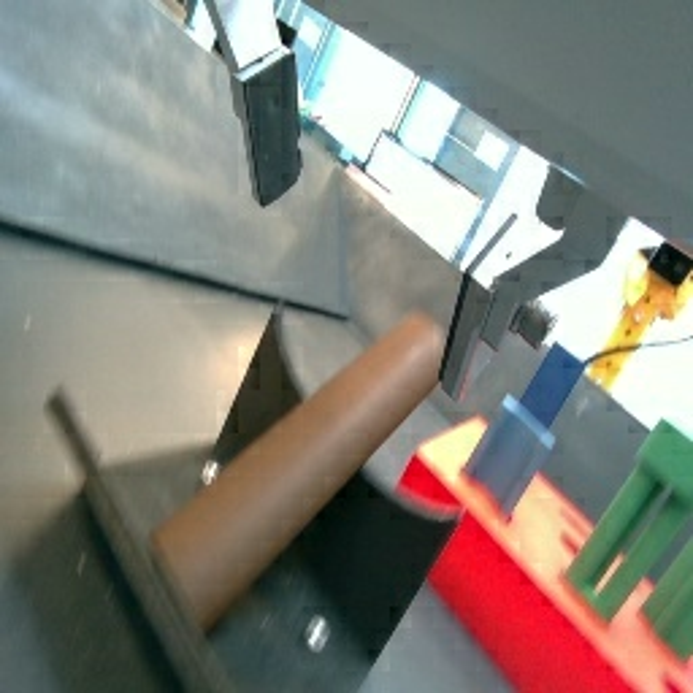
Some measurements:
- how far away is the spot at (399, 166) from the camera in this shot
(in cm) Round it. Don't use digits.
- two hundred thirty-five centimetres
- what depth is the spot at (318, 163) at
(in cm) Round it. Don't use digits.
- sixty-five centimetres
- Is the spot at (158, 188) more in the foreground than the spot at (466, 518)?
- no
